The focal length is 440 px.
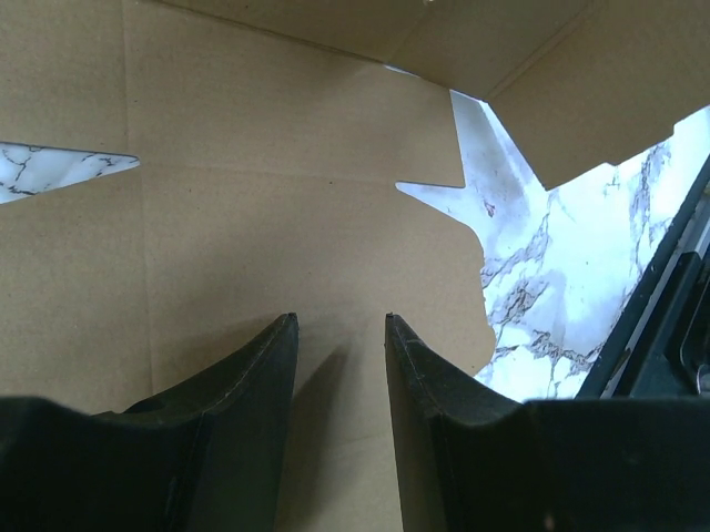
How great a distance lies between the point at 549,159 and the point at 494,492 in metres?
0.21

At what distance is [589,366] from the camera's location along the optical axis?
240 millimetres

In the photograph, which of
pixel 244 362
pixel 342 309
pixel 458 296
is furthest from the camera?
pixel 458 296

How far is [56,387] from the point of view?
11.7cm

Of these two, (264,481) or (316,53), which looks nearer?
(264,481)

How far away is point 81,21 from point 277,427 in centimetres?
14.1

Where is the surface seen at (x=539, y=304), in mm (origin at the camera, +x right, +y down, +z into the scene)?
(95, 17, 227)

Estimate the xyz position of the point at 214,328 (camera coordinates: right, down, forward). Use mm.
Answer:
(-46, 19, 140)

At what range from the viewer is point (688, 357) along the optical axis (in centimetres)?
28.5

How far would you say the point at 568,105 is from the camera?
0.646 ft

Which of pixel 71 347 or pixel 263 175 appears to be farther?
pixel 263 175

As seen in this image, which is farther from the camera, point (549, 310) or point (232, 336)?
point (549, 310)

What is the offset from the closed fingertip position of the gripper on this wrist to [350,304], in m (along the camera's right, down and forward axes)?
(0.003, -0.006, 0.019)

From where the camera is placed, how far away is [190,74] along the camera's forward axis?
153 millimetres

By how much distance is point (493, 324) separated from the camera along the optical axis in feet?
0.68

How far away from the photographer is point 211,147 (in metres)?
0.15

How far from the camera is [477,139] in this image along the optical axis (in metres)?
0.23

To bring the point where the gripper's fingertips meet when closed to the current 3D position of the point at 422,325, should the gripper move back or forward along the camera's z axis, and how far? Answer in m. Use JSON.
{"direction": "forward", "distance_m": 0.035}

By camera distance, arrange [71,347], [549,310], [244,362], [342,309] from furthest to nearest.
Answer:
[549,310]
[342,309]
[71,347]
[244,362]

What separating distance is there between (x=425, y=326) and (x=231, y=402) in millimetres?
120

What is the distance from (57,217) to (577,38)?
206mm

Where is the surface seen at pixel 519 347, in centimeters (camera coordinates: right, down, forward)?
(8.0, 3.8, 21.3)

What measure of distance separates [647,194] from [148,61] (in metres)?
0.33

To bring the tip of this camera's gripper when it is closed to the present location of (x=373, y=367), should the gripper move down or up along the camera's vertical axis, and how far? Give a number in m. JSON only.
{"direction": "down", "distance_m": 0.018}

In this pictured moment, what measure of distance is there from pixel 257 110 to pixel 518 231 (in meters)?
0.14

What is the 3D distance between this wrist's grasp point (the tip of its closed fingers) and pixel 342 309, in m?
0.02

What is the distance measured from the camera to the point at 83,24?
13.8cm
